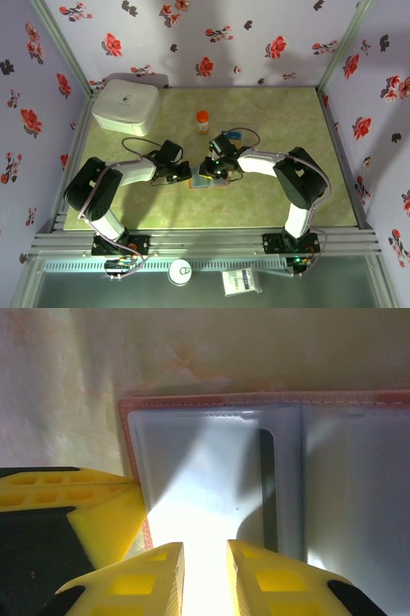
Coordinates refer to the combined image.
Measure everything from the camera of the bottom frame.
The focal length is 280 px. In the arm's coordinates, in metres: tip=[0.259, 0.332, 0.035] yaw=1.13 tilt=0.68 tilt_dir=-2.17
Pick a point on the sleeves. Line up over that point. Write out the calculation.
Sleeves: pixel (205, 481)
Going straight down, the gripper lands at: (228, 533)
Offset right in the image ≈ -0.009 m
Offset up in the image ≈ 0.019 m
Image right, in the arm's axes = (cos(yaw), sin(yaw)) = (cos(1.13), sin(1.13)) = (0.427, 0.904)
Image up, in the arm's axes = (-sin(yaw), cos(yaw)) = (-0.904, 0.427)
Move = offset right × image right + offset up × image up = -0.009 × (0.427, 0.904) + 0.019 × (-0.904, 0.427) = (-0.021, 0.000) m
New position = tip + move = (0.259, 0.332) + (-0.021, 0.000) = (0.238, 0.332) m
Length of the move = √((-0.021)² + 0.000²) = 0.021 m
Lined up before moving (within 0.02 m)? 0.021 ≥ 0.02, so no
